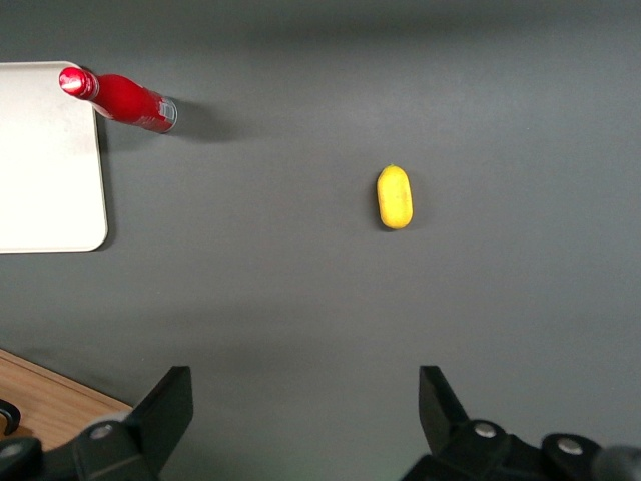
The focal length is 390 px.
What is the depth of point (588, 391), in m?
0.603
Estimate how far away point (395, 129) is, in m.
0.547
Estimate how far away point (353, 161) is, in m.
0.554
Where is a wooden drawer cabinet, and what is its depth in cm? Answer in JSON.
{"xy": [50, 402], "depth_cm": 57.5}
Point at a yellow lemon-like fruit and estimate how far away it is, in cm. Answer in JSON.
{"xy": [394, 197], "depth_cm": 51.8}
